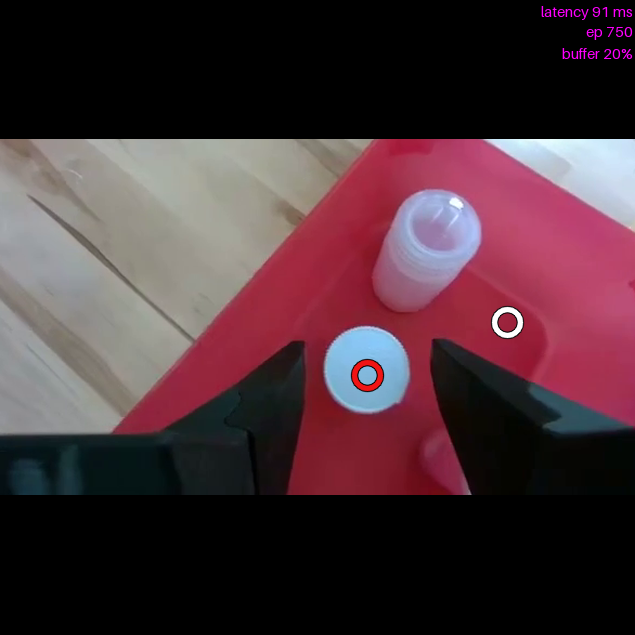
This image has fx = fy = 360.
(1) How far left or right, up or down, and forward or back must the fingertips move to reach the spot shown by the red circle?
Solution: 0.1 in left; 0.1 in down; 0.3 in back
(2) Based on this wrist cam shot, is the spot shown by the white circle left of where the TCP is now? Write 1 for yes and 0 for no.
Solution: 0
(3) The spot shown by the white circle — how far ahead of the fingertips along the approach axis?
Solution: 2.4 in
